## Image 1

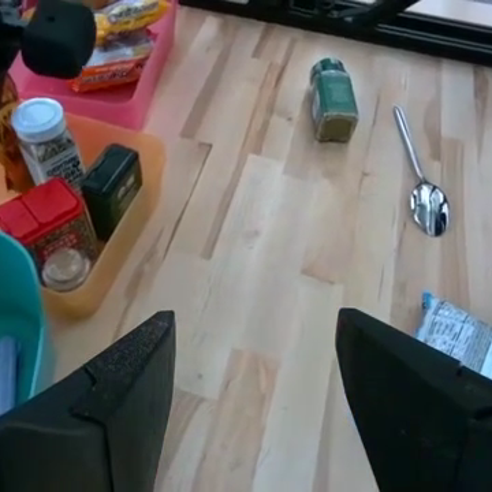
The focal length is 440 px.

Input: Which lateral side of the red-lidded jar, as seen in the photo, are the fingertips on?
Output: right
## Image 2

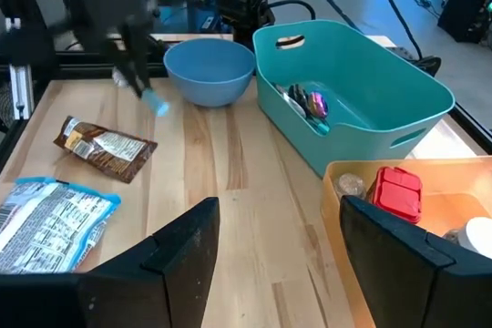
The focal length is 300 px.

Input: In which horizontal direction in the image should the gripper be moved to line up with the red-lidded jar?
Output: right
